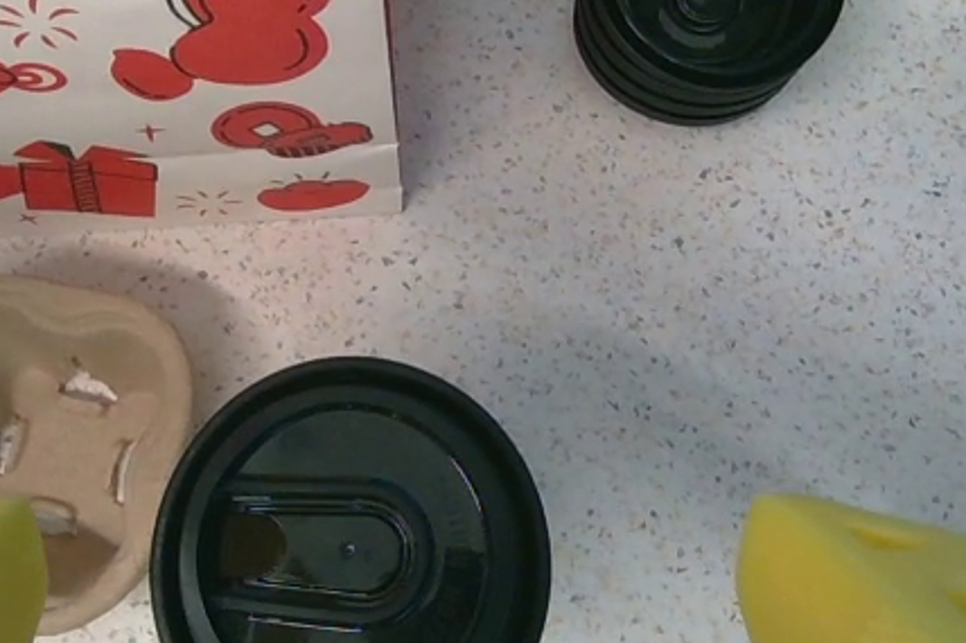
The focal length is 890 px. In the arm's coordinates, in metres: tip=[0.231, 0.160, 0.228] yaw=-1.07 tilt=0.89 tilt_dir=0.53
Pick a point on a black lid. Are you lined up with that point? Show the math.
Black lid: at (350, 553)
Where the gripper would land, going straight down: (407, 579)
Offset right in the image ≈ -0.012 m
Offset up in the image ≈ 0.005 m
Image right, in the arm's axes = (cos(yaw), sin(yaw)) = (cos(-1.07), sin(-1.07)) = (0.480, -0.877)
Image up, in the arm's axes = (-sin(yaw), cos(yaw)) = (0.877, 0.480)
Move = offset right × image right + offset up × image up = -0.012 × (0.480, -0.877) + 0.005 × (0.877, 0.480) = (-0.001, 0.013) m
New position = tip + move = (0.231, 0.160) + (-0.001, 0.013) = (0.230, 0.173) m
Length of the move = √((-0.001)² + 0.013²) = 0.013 m
Lined up (within 0.02 m)? 0.013 < 0.02, so yes
